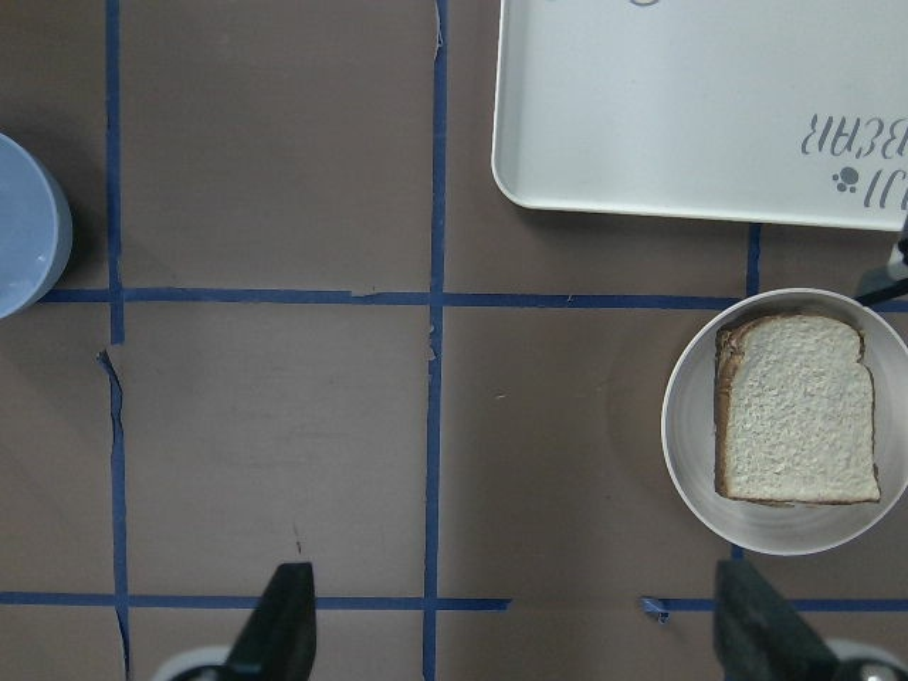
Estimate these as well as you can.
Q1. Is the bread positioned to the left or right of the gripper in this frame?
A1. right

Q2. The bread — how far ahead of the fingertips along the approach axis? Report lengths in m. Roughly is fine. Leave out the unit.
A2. 0.32

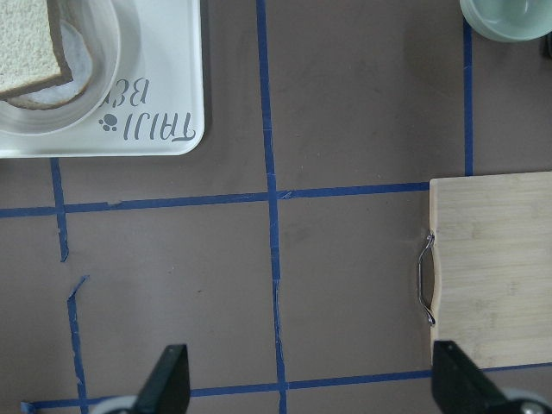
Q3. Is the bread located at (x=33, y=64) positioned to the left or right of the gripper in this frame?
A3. left

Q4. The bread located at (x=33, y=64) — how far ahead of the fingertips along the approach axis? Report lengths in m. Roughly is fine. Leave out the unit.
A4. 0.25

